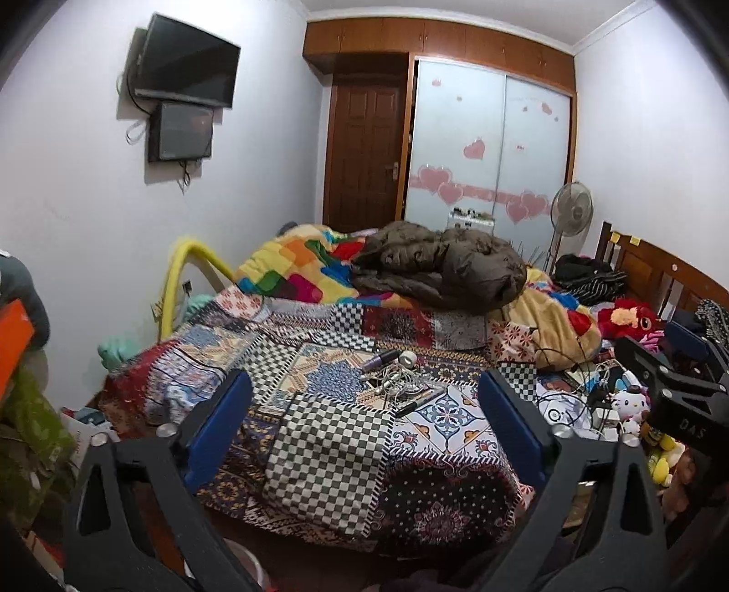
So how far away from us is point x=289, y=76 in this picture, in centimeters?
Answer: Around 178.7 centimeters.
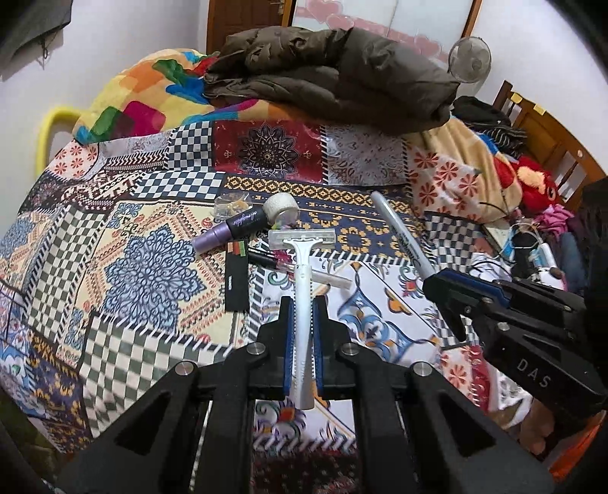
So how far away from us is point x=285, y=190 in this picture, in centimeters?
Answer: Around 31.4 centimeters.
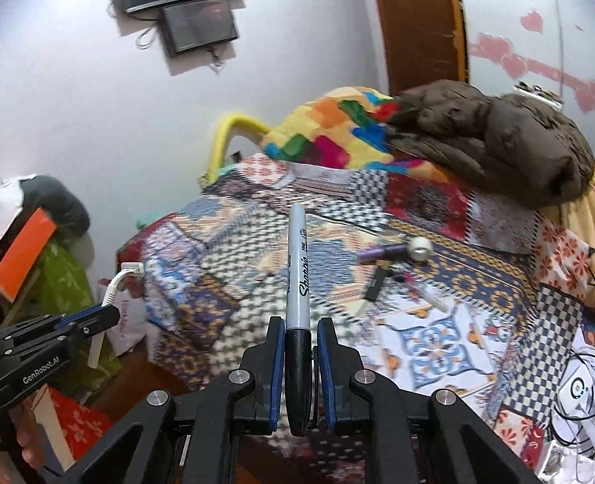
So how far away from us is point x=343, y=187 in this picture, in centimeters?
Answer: Around 66.8 centimeters.
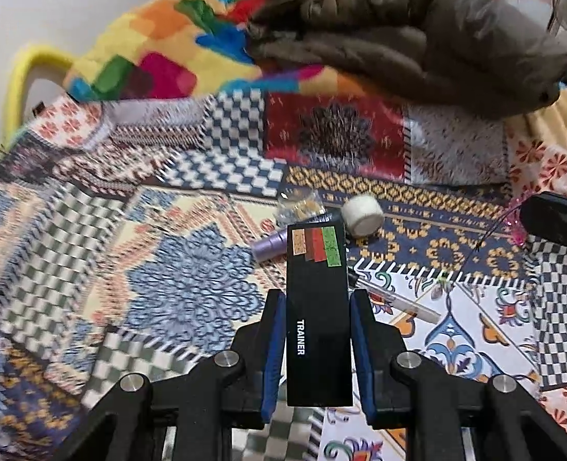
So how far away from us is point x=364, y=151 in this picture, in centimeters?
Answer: Around 42.2 centimeters.
